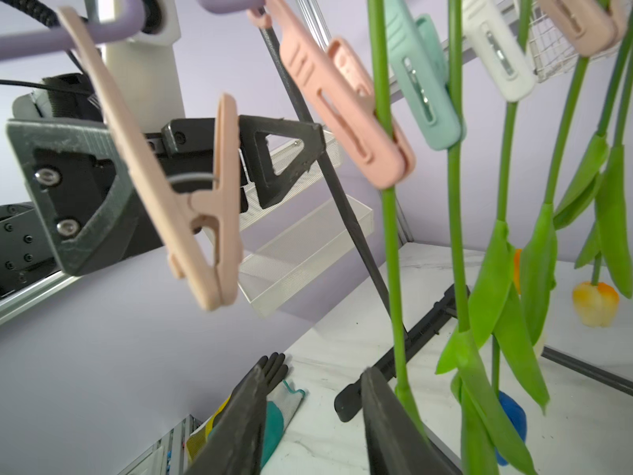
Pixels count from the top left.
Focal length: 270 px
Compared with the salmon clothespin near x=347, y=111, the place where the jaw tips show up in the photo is lower.
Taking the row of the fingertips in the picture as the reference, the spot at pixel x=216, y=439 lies below it.
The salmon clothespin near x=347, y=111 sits 0.09 metres from the gripper's fingertips.
